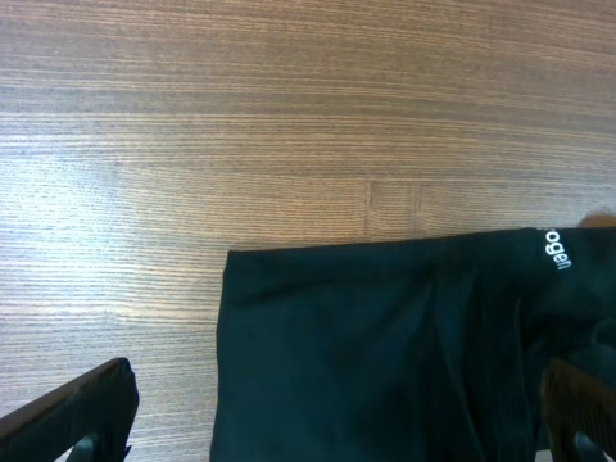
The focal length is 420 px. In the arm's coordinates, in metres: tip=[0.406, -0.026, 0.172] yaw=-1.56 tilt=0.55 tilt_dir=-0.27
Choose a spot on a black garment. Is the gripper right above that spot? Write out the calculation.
Black garment: at (389, 340)
Spot straight below the gripper: (291, 303)
Gap right in the image ≈ 0.064 m
Gap up in the image ≈ -0.024 m
Image right, in the arm's axes = (cos(yaw), sin(yaw)) = (cos(-1.56), sin(-1.56)) = (0.011, -1.000)
Image up, in the arm's axes = (-sin(yaw), cos(yaw)) = (1.000, 0.011)
Move = gap right × image right + gap up × image up = 0.064 × (0.011, -1.000) + (-0.024) × (1.000, 0.011) = (-0.023, -0.064) m
Goal = tip + move = (0.406, -0.026) + (-0.023, -0.064) = (0.383, -0.090) m
Distance to move = √((-0.023)² + (-0.064)²) = 0.068 m
Lined up (within 0.02 m)? 0.068 ≥ 0.02, so no
